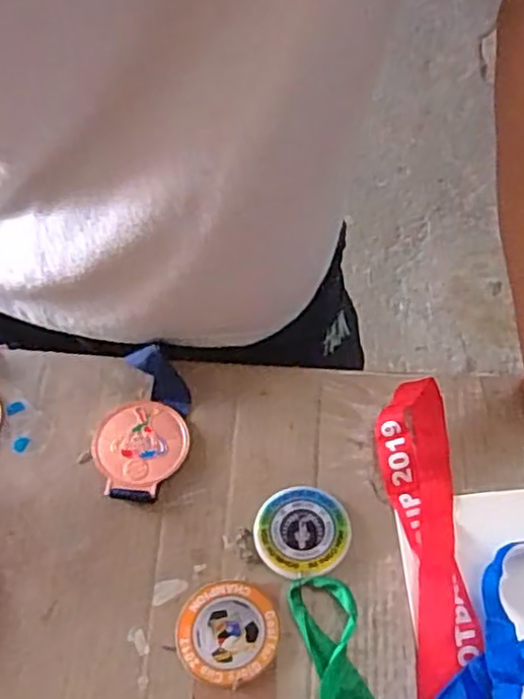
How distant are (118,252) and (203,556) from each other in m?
0.19

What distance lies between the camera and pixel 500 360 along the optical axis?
55.24 inches

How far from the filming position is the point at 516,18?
27.3cm

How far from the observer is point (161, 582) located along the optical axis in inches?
17.42

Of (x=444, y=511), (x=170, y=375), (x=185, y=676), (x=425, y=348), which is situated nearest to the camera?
(x=185, y=676)

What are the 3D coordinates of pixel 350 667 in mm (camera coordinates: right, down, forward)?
(52, 190, 405)

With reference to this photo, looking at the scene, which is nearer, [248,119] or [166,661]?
[248,119]

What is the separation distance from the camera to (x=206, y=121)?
1.030 ft

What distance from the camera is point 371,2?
0.817 ft

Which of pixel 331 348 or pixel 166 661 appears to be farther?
pixel 331 348

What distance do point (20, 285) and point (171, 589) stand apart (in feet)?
0.70

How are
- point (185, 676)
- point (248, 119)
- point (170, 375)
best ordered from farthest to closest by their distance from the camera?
point (170, 375), point (185, 676), point (248, 119)

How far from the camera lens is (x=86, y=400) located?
1.687 ft

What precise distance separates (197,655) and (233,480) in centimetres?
11.5

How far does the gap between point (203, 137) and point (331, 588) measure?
0.27m

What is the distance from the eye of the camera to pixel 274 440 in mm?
491

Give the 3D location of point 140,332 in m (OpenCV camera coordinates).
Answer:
(-0.080, -0.008, 0.493)

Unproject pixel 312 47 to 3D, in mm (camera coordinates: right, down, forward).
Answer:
(19, -103, 265)

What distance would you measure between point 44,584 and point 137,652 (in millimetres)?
75

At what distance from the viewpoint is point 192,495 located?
470 mm

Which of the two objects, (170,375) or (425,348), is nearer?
(170,375)

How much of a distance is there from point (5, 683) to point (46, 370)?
0.21 m

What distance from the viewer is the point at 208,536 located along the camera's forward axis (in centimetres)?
45.5
